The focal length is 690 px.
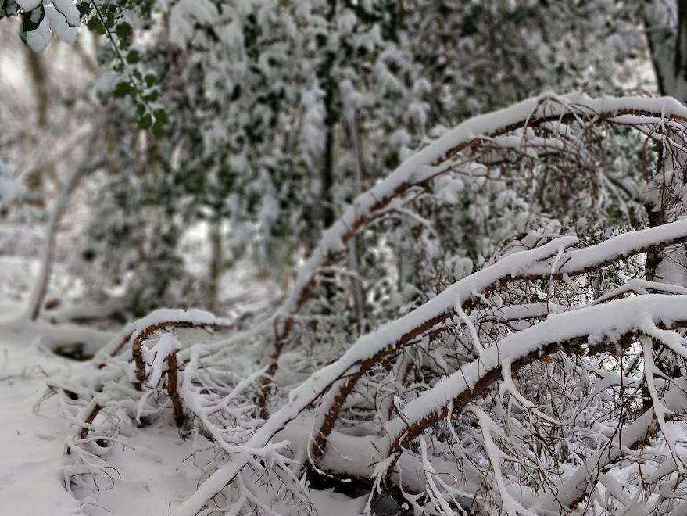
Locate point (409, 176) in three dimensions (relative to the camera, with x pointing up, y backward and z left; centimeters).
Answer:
(43, -366, -35)

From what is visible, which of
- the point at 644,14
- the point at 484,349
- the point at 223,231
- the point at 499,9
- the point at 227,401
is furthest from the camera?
the point at 223,231

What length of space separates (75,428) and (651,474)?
8.22 ft

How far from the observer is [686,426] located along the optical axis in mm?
2562

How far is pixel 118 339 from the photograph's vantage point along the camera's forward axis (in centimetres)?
379

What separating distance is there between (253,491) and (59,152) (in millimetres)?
7774

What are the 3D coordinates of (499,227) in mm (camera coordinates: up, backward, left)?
(176, -3945, -899)

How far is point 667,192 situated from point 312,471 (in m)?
2.08

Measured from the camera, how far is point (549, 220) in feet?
10.7

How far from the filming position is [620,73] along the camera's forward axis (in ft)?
17.7

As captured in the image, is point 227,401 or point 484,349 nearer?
point 484,349

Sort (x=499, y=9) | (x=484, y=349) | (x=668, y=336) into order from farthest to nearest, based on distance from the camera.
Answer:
(x=499, y=9) → (x=484, y=349) → (x=668, y=336)

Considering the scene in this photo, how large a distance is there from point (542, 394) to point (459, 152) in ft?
4.47

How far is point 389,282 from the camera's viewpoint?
204 inches

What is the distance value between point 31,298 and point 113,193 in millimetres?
1406

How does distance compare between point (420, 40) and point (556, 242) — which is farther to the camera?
point (420, 40)

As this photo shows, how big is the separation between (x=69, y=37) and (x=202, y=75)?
141 inches

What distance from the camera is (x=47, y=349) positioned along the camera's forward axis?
5119mm

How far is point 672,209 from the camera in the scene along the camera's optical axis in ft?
9.74

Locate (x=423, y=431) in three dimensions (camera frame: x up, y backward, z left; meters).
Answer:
(-0.70, -2.71, -0.32)

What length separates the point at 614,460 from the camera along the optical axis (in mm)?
2519

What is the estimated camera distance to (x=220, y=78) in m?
5.20

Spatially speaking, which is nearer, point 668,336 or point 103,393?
point 668,336
